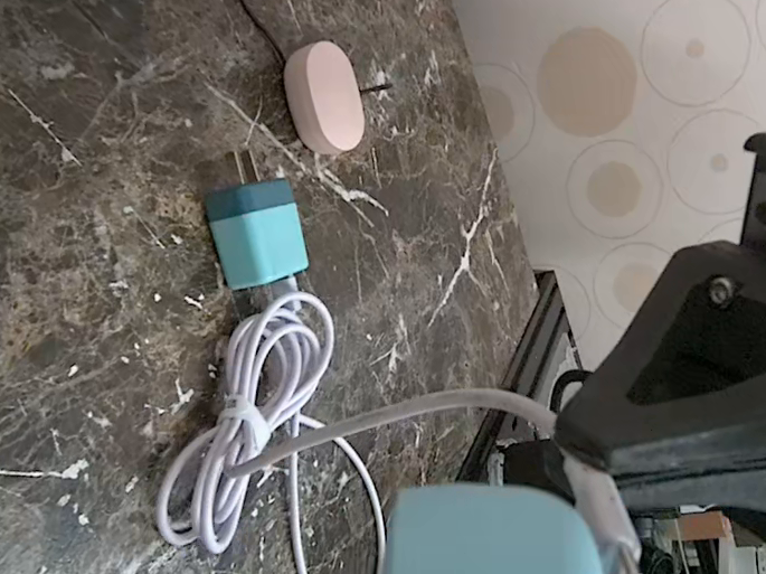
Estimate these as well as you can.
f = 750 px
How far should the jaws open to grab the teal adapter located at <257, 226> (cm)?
4.1 cm.
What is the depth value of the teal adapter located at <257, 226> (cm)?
35.3 cm.
